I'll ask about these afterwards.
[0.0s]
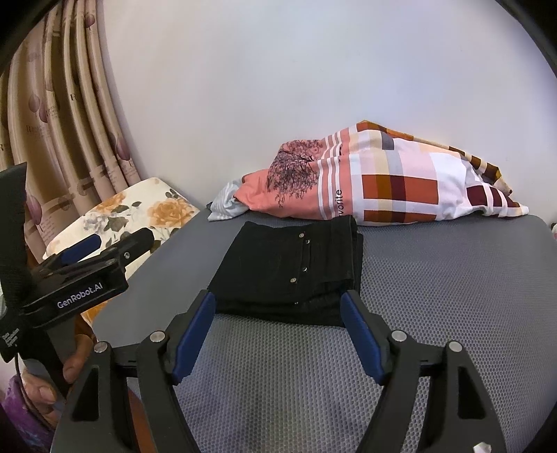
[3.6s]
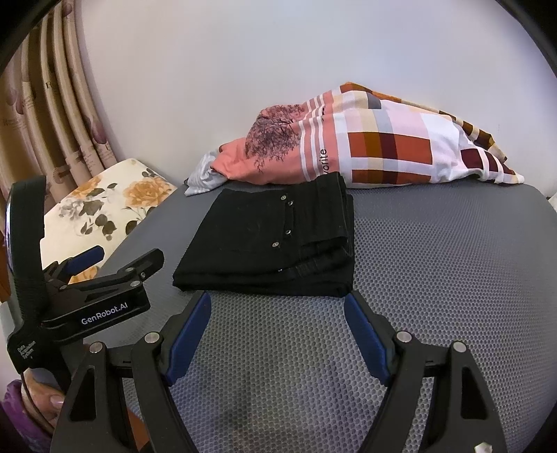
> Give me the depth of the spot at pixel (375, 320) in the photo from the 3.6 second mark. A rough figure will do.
Approx. 3 inches
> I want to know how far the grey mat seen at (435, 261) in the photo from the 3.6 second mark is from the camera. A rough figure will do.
Approx. 9 inches
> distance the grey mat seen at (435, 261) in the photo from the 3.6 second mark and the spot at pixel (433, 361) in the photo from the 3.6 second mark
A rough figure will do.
Approx. 9 inches
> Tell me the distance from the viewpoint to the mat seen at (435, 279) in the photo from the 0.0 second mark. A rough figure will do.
Approx. 11 inches
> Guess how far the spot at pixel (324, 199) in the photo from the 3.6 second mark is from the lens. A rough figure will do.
Approx. 12 inches
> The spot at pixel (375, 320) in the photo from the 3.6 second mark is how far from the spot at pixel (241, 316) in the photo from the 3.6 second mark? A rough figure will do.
Approx. 8 inches
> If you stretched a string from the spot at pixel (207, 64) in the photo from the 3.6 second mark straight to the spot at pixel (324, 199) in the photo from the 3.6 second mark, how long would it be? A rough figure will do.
Approx. 22 inches
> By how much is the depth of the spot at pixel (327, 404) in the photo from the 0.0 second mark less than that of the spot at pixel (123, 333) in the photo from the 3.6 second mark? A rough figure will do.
3 inches
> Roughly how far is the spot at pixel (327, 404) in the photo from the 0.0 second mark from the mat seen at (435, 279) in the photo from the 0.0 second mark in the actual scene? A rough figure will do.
Approx. 10 inches
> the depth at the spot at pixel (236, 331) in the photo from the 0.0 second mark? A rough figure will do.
Approx. 13 inches
